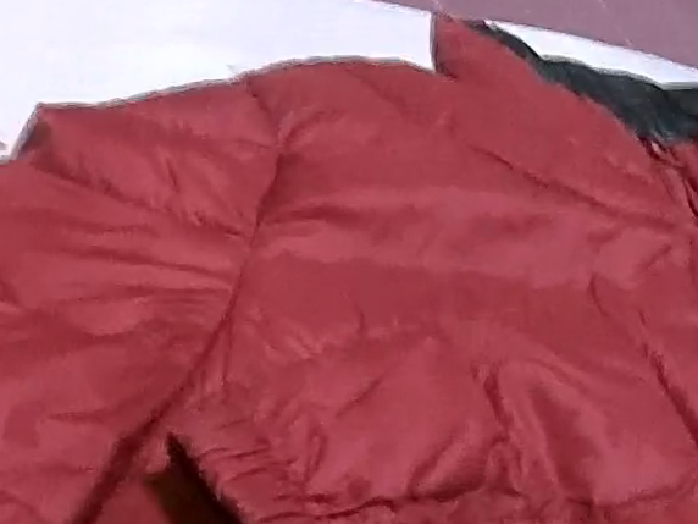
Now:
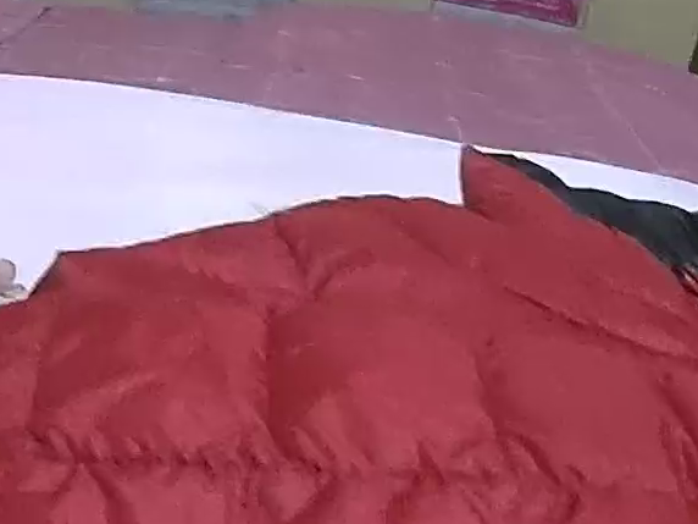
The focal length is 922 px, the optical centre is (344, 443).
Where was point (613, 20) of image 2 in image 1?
out of view
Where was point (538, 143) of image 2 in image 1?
[513, 15]
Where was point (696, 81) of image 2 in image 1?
out of view
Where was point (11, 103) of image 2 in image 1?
out of view
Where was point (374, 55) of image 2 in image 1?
out of view
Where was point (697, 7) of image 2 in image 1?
out of view
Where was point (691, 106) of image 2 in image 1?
out of view
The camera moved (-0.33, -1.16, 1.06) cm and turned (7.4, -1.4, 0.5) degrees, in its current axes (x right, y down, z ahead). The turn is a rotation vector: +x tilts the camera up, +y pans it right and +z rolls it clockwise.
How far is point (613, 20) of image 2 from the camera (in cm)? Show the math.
Same point in image 1: out of view, so can't triangulate
Depth by eye ≈ 213.3 cm
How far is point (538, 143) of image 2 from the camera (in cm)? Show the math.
Same point in image 1: (513, 15)
Lens distortion: too large to triangulate
Depth by eye ≈ 124.3 cm
